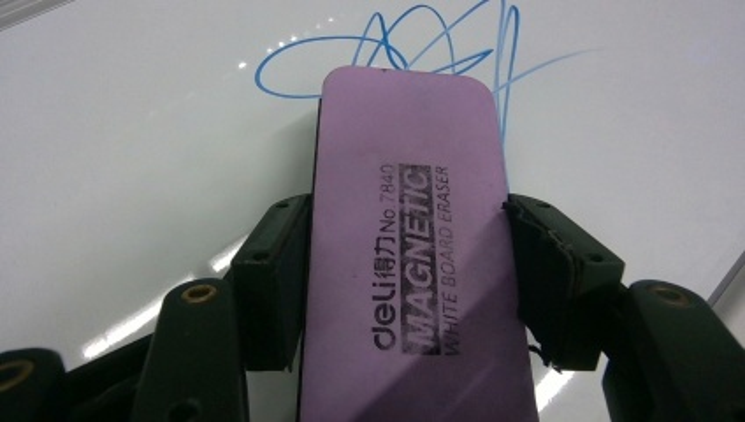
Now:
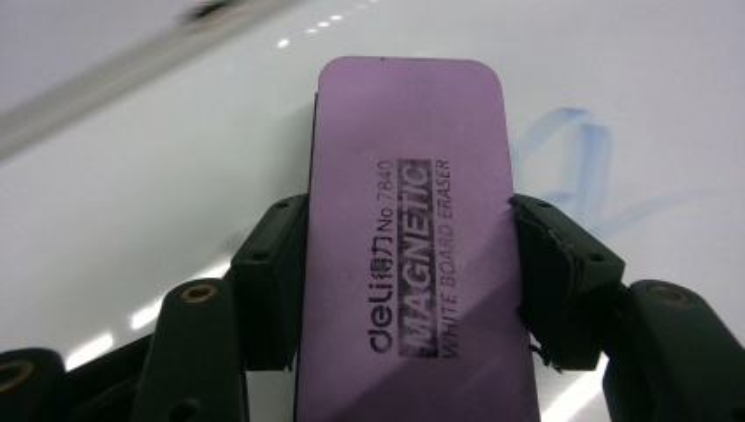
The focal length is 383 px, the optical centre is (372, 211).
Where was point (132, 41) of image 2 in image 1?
out of view
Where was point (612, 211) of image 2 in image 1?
[532, 64]
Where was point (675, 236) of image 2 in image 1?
[579, 80]
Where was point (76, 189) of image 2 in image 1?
[81, 49]
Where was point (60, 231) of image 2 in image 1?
[69, 80]
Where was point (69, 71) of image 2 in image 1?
out of view
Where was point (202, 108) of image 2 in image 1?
out of view
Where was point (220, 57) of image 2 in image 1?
out of view
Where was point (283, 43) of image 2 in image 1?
out of view
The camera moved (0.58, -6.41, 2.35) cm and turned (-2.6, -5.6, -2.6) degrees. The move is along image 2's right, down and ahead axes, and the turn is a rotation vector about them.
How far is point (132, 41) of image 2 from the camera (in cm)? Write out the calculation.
Same point in image 1: out of view, so can't triangulate
Depth ≈ 15.4 cm
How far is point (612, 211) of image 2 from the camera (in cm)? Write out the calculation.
Same point in image 1: (532, 64)
Lens distortion: small
Without the rotation = (532, 64) rotated by (2.6, 5.6, 2.6) degrees = (589, 45)
Disparity in y = 45 - 211 = -166 px
Pixels from centre = 45 - 211 = -166 px
Depth = (focal length × move down - pixels from centre × move ahead) / disparity = (383 × (-6.41) - (-166) × 2.35) / (-166) = (-2455.03 - (-390.1)) / (-166) = -2064.93 / (-166) = 12.4 cm
